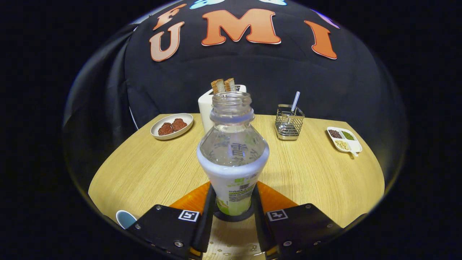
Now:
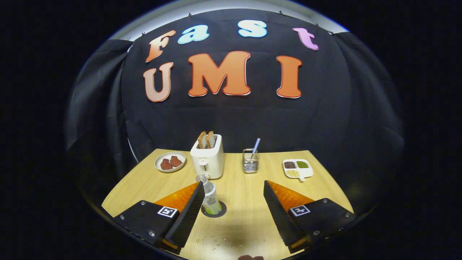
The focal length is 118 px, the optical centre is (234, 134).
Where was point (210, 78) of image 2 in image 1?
[229, 28]
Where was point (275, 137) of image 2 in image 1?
[312, 99]
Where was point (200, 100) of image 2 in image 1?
[216, 49]
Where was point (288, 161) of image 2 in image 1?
[331, 130]
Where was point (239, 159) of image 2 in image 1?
[269, 122]
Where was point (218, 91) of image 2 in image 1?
[241, 39]
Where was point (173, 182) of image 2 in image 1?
[172, 152]
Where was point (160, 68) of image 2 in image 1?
[169, 29]
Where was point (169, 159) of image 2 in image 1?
[171, 122]
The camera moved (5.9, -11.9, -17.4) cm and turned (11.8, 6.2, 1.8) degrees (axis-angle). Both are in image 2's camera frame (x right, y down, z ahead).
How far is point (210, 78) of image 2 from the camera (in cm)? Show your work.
Same point in image 1: (229, 28)
Lens distortion: too large to triangulate
Depth ≈ 57.4 cm
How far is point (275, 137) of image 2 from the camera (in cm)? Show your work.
Same point in image 1: (312, 99)
Lens distortion: too large to triangulate
Depth ≈ 68.6 cm
